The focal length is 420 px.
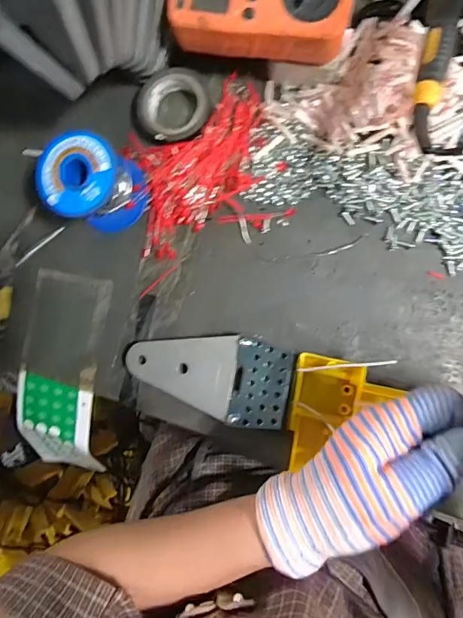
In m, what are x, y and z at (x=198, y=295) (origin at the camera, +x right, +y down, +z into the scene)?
(-0.028, -0.011, 0.355)

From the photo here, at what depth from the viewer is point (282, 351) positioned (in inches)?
12.50

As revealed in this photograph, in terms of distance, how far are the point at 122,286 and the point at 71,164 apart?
106mm

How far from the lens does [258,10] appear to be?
0.29m

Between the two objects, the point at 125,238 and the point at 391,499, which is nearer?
the point at 391,499

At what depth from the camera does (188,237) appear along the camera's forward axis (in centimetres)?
35.6

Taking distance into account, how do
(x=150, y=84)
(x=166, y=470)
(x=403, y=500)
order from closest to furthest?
1. (x=403, y=500)
2. (x=150, y=84)
3. (x=166, y=470)

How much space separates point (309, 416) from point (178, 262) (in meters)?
0.17

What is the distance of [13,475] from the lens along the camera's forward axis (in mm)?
878

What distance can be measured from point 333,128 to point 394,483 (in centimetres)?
27.1

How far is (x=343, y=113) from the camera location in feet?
1.11

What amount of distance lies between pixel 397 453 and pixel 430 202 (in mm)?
211

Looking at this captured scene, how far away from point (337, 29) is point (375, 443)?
277 mm

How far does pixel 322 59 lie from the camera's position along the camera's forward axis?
310 mm

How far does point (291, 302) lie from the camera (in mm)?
348

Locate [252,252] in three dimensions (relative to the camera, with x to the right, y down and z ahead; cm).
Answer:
(1.7, -4.7, 35.0)

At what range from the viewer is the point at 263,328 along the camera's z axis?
0.35 metres

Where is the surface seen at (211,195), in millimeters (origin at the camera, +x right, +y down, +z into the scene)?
(-17, -95, 352)

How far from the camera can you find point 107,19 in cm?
27.4

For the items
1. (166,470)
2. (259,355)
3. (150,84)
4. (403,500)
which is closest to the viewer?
(403,500)

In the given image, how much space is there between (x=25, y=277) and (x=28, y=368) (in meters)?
0.08

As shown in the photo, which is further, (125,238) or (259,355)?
(125,238)

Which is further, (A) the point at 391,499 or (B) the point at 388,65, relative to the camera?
(B) the point at 388,65
